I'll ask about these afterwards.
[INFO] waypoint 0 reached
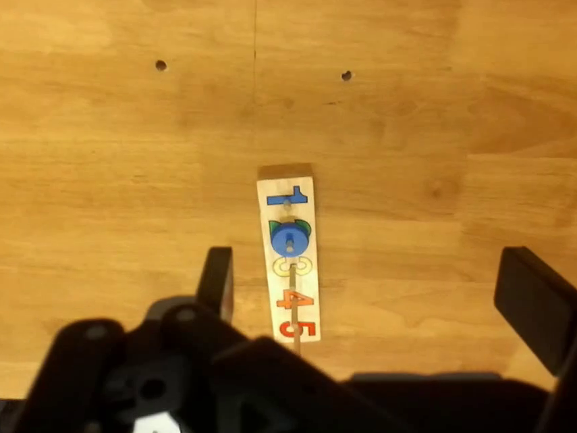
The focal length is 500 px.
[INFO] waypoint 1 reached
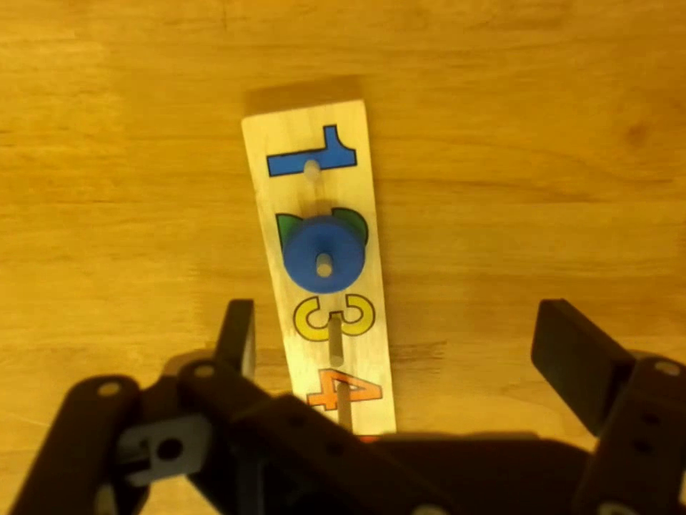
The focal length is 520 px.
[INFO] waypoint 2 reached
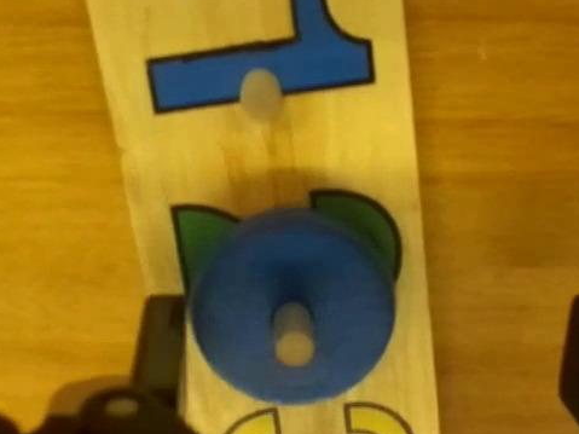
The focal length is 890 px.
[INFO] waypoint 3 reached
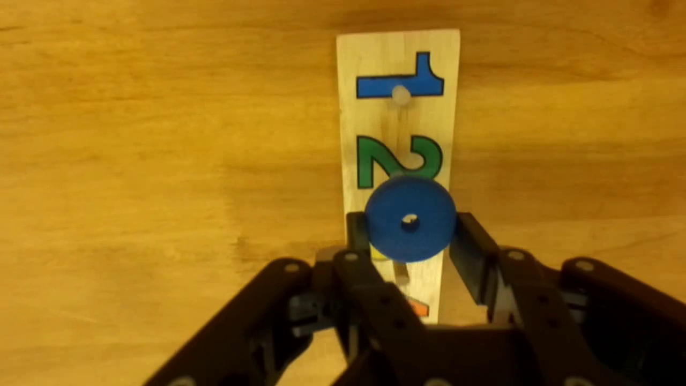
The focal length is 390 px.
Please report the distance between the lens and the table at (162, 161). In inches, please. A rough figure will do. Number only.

8

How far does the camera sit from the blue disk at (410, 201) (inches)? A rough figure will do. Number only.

6

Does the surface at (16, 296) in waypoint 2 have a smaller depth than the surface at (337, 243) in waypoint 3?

Yes

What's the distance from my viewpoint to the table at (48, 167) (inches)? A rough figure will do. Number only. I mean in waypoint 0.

19

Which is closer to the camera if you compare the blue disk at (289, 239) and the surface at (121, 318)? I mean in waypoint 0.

blue disk at (289, 239)

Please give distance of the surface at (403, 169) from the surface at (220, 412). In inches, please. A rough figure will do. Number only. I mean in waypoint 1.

7

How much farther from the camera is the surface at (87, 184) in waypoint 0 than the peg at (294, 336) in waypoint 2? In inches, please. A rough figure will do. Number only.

13

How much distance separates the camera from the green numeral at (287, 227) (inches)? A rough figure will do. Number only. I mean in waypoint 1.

10

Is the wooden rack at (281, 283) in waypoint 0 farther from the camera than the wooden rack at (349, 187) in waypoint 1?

Yes

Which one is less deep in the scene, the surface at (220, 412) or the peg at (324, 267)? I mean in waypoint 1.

surface at (220, 412)

